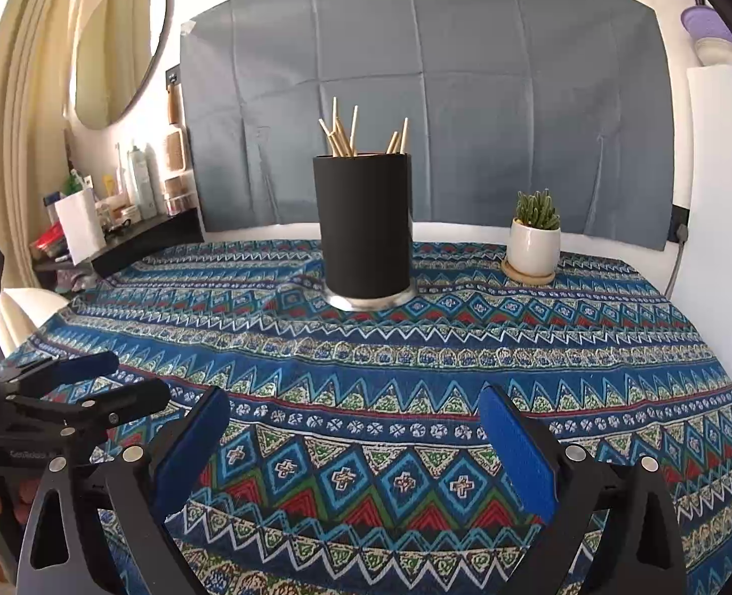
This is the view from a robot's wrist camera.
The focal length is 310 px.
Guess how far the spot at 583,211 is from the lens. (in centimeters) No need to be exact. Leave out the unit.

51

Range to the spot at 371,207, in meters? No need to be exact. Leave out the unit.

0.30

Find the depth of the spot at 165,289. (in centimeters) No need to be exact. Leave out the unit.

43

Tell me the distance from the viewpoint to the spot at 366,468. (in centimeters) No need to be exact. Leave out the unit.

17

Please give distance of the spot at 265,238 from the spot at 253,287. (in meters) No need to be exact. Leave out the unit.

0.34

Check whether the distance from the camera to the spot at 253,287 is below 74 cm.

Yes

